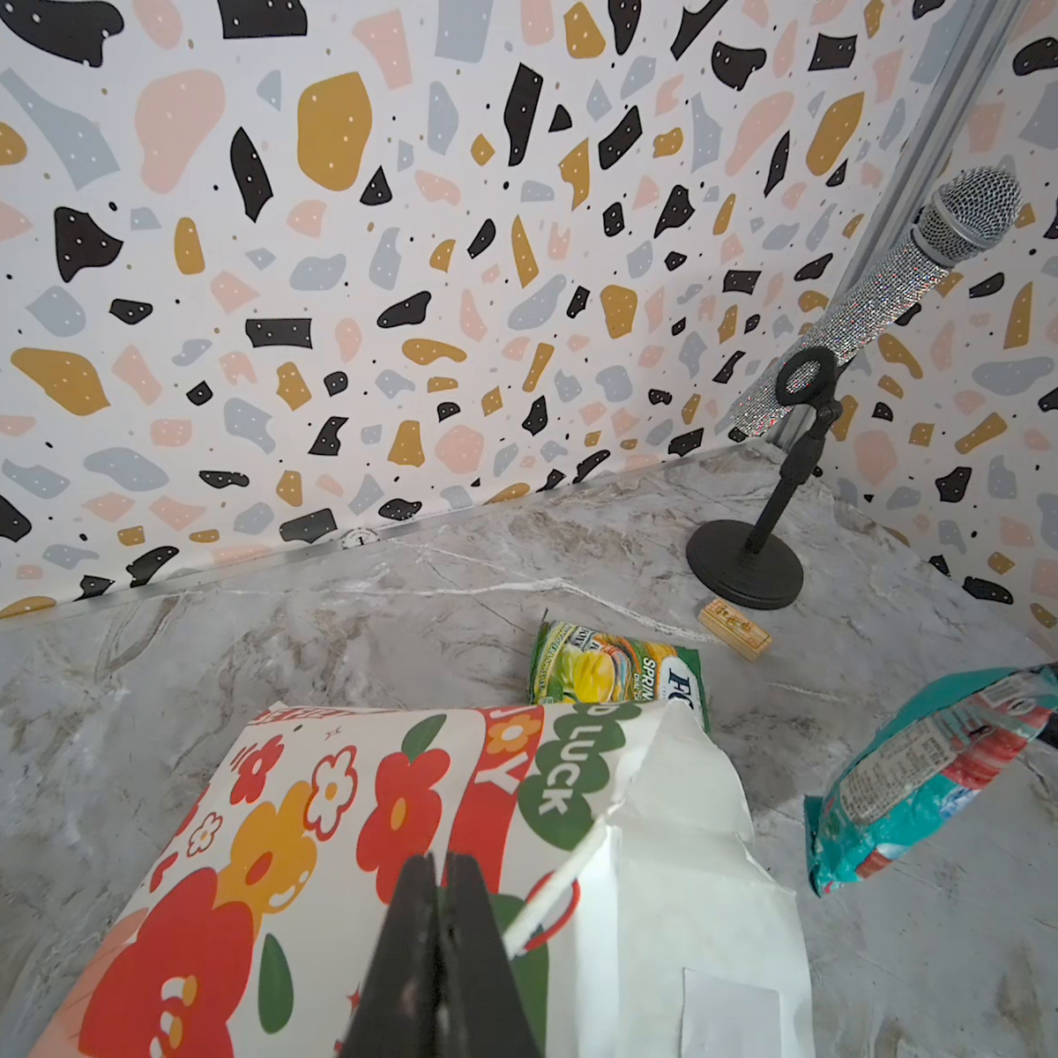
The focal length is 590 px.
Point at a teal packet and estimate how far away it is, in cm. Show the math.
Position in the image: (973, 718)
Edges: (807, 864), (1034, 670)
Span in pixels = √((1034 − 807)² + (864 − 670)²) = 299 px
Real span ≈ 13.2 cm
Distance = focal length × real span / span in pixels = 590 × 13.2 / 299 = 26.0 cm
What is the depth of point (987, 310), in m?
0.615
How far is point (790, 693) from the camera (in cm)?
51.5
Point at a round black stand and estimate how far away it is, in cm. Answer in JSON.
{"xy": [750, 578], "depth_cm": 58.7}
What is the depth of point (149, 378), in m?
0.456
